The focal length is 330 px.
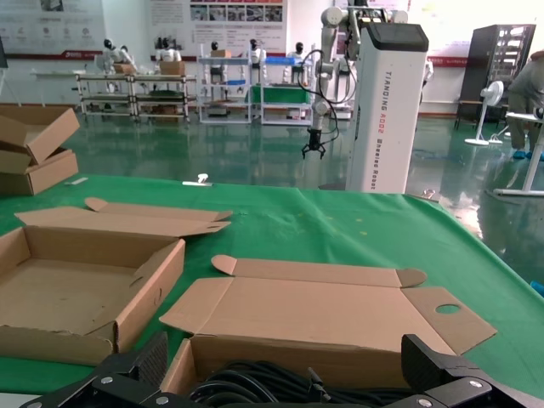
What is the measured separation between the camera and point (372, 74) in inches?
59.22

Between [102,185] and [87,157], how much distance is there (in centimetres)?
308.4

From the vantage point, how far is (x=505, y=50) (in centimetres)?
489.0

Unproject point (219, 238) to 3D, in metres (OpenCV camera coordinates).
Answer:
(-0.093, 0.057, 0.579)

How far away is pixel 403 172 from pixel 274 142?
111.96 inches

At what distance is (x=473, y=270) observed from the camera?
0.50 m

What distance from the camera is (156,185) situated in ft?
2.64

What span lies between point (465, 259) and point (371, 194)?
30.7 cm

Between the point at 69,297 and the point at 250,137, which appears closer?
the point at 69,297

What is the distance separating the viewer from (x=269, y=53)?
17.713 feet

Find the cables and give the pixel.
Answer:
(272, 388)

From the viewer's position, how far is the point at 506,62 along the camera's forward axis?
194.38 inches

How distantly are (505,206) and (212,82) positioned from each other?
4.37 meters

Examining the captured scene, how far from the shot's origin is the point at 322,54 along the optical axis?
1.89m

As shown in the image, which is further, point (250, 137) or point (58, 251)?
point (250, 137)

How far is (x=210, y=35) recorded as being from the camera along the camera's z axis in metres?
5.41

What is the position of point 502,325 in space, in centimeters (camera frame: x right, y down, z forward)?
(27.0, 14.1, 38.8)

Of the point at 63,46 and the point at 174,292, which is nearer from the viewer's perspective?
the point at 174,292
